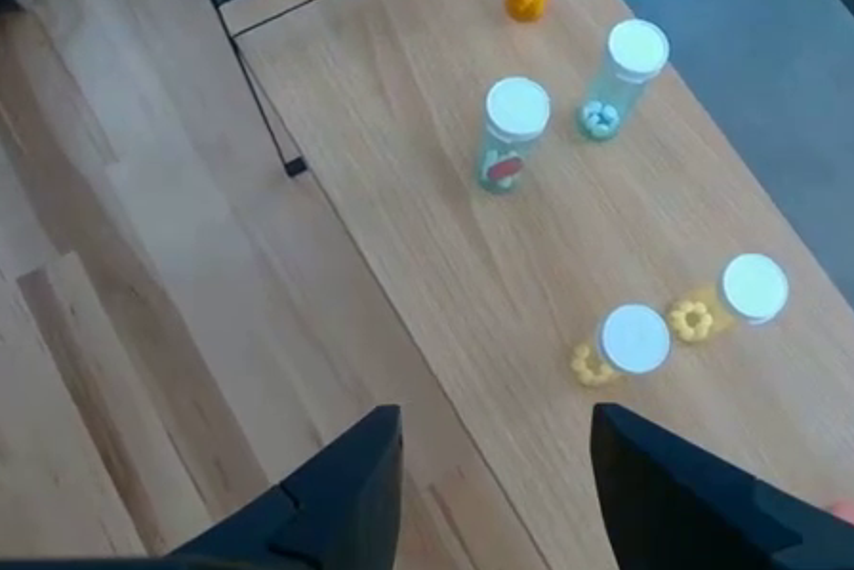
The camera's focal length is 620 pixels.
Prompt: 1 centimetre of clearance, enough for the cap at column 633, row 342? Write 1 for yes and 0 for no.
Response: 0

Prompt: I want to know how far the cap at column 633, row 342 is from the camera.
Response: It's about 0.233 metres away.

